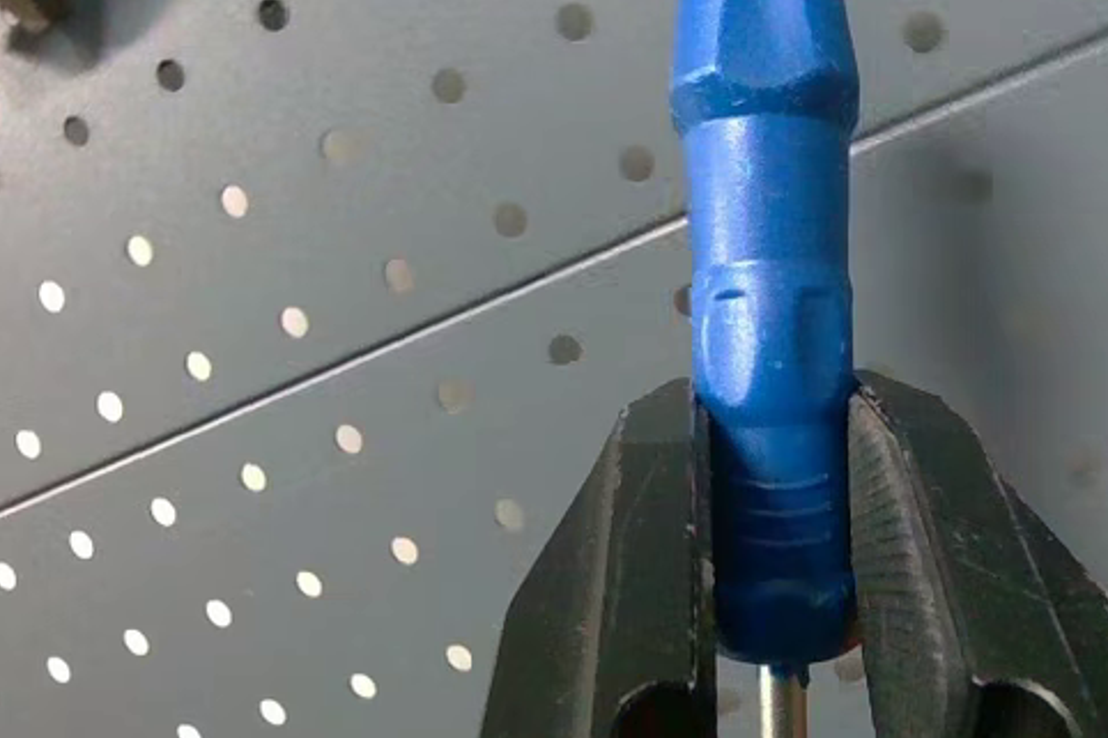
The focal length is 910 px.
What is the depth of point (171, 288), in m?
0.181
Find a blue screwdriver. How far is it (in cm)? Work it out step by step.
Location: (766, 233)
Edge pixels: (695, 352), (851, 352)
Size in the image = 851 - 695 = 156 px
Actual size ≈ 1.6 cm
Depth = focal length · actual size / size in the image = 910 · 1.6 / 156 = 9.3 cm
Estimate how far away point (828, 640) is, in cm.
8.8
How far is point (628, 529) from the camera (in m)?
0.071
